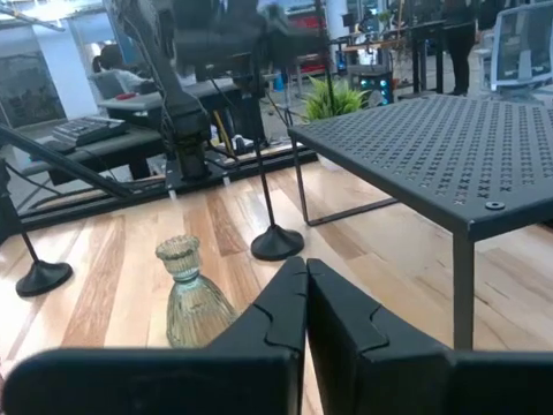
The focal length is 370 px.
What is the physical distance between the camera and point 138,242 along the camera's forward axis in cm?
55.3

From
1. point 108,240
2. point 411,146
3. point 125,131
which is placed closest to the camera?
point 411,146

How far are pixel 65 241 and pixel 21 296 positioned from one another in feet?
0.498

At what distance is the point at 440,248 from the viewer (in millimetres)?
412

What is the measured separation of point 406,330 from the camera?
0.064 meters

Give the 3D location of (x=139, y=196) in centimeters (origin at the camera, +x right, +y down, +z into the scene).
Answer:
(-25.9, -2.1, 70.6)

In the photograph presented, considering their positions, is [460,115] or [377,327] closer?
[377,327]

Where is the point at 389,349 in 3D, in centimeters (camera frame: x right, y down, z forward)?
(1.7, 2.2, 5.7)

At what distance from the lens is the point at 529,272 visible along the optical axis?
35.1cm

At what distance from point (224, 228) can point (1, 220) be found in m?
0.414

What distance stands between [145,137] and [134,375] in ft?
3.401

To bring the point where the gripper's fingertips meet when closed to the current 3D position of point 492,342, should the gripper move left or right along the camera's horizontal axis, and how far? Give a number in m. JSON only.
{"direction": "right", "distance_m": 0.155}

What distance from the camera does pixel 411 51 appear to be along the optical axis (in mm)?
3818

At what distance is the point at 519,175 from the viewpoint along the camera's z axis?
0.236 m

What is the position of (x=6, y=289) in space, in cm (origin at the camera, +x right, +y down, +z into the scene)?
(-35.6, 10.9, 48.3)

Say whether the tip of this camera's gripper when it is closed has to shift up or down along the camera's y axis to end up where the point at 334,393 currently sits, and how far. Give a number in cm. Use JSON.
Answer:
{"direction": "down", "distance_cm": 1.8}

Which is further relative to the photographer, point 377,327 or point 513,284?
point 513,284

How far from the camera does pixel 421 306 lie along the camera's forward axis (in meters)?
0.333

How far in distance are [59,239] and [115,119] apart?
683mm

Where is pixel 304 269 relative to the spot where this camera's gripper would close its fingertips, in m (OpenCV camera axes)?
(-0.002, -0.004, -0.016)

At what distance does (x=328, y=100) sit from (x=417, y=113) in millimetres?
250

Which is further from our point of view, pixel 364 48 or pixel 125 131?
pixel 364 48

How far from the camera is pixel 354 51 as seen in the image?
405.3cm

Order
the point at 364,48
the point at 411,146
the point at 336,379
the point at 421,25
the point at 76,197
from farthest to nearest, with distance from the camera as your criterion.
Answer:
1. the point at 364,48
2. the point at 421,25
3. the point at 76,197
4. the point at 411,146
5. the point at 336,379

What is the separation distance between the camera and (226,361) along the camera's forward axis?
3.5 cm

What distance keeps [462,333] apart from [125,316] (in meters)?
0.322

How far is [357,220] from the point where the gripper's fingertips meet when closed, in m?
0.406
